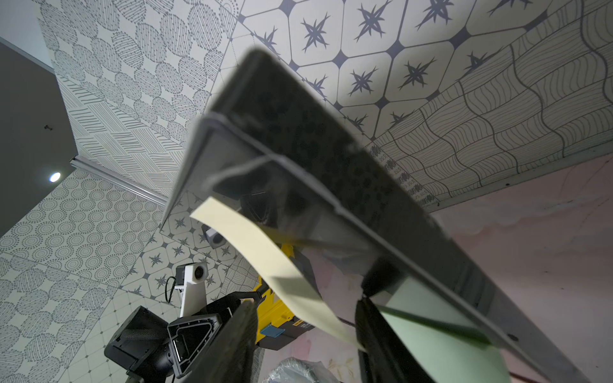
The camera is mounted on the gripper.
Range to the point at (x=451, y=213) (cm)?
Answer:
roughly 53.2 cm
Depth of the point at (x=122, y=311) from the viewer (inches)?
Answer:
roughly 29.1 in
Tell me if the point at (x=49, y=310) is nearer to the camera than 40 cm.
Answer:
no
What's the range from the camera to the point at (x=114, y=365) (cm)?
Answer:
roughly 68.3 cm
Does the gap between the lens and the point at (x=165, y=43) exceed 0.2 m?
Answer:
yes
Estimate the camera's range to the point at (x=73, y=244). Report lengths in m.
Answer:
roughly 0.729 m
